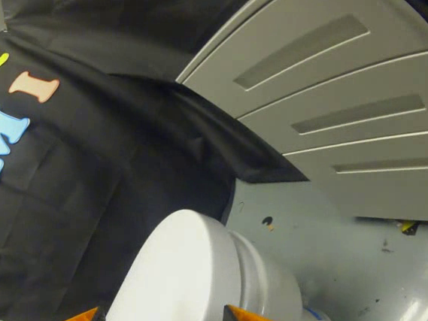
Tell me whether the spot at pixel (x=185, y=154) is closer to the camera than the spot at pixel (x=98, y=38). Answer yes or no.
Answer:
no
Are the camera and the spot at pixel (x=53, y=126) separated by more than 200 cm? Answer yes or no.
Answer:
no
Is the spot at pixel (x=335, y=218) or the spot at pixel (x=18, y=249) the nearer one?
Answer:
the spot at pixel (x=335, y=218)
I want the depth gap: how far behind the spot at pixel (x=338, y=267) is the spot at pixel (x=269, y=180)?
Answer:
~51.2 cm
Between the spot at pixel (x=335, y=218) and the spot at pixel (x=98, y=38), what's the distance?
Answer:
~118.2 cm
